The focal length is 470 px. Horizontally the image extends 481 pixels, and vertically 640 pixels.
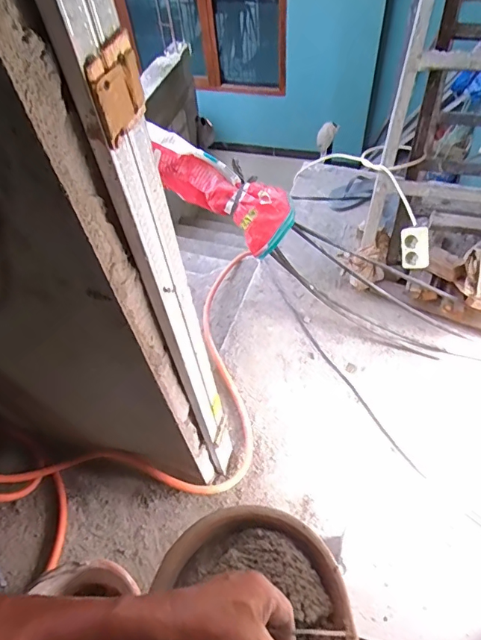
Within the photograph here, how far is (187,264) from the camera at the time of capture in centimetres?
239.7

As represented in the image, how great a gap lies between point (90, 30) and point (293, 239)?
54.38 inches

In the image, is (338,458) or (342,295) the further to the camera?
(342,295)

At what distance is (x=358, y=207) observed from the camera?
68.79 inches

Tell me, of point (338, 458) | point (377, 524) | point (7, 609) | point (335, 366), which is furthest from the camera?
point (335, 366)

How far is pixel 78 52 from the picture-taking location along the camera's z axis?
360 millimetres

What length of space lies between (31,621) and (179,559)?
0.282m

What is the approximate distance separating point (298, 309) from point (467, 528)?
761 millimetres

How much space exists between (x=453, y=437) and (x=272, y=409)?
505 mm

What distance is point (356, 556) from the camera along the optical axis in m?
1.022

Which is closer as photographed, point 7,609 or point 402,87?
point 7,609

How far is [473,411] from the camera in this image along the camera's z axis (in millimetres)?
1326

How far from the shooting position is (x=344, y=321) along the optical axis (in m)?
1.482

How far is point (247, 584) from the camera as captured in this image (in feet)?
1.275

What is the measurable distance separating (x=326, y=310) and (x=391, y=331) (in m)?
0.224

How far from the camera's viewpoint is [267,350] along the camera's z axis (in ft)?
4.692

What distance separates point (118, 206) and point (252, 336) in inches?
39.39

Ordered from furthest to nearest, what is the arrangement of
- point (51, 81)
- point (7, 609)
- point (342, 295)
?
point (342, 295) > point (51, 81) > point (7, 609)

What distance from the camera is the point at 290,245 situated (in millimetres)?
1687

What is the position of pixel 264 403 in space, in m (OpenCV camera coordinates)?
(0.069, 0.238, 1.334)

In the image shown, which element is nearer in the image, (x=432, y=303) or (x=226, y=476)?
(x=226, y=476)

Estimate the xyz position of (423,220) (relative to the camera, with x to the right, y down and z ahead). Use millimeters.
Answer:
(657, -358, 1680)

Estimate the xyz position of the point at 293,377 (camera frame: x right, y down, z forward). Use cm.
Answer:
(15.8, 16.9, 138.2)
